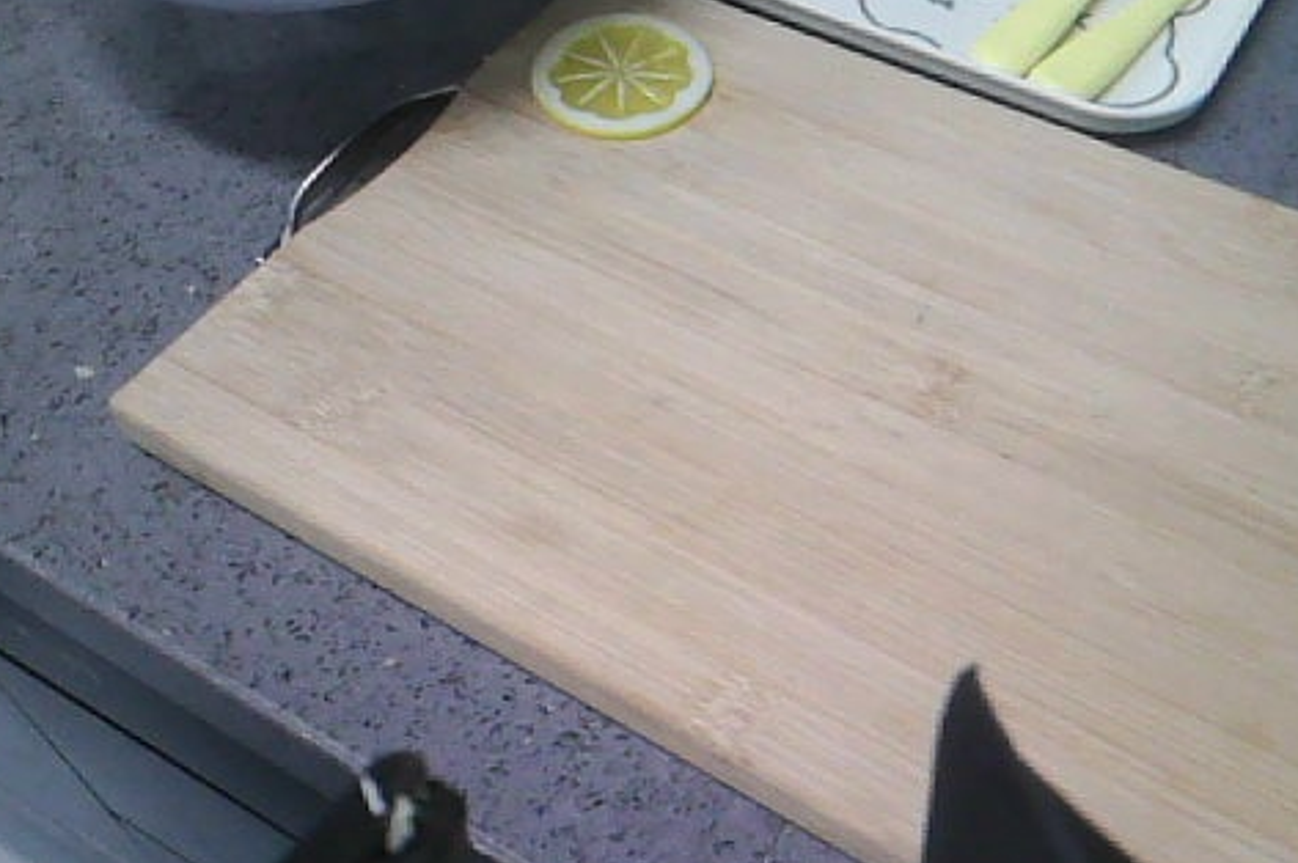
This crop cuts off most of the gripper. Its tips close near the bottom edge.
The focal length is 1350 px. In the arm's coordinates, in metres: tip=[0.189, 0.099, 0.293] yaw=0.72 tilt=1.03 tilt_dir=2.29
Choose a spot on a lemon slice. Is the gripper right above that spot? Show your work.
Lemon slice: pixel (622, 75)
Going straight down, the gripper lands: below the image
Error right in the image ≈ -0.018 m
Error up in the image ≈ 0.322 m
Image right, in the arm's axes = (cos(yaw), sin(yaw)) = (cos(0.72), sin(0.72)) = (0.752, 0.659)
Image up, in the arm's axes = (-sin(yaw), cos(yaw)) = (-0.659, 0.752)
Move = error right × image right + error up × image up = -0.018 × (0.752, 0.659) + 0.322 × (-0.659, 0.752) = (-0.226, 0.230) m
New position = tip + move = (0.189, 0.099) + (-0.226, 0.230) = (-0.037, 0.329) m
Length of the move = √((-0.226)² + 0.230²) = 0.322 m
Lined up (within 0.02 m)? 0.322 ≥ 0.02, so no
